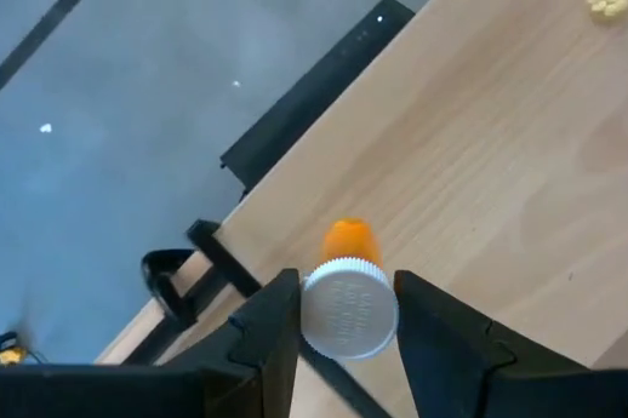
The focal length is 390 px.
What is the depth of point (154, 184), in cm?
131.7
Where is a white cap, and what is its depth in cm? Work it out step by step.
Location: (348, 297)
Opposite edges: (349, 258), (349, 358)
Apparent size = 358 - 258 = 100 px
True size ≈ 2.5 cm
Depth = focal length * true size / apparent size = 390 * 2.5 / 100 = 9.8 cm
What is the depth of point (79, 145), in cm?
136.3
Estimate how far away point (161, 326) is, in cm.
36.3
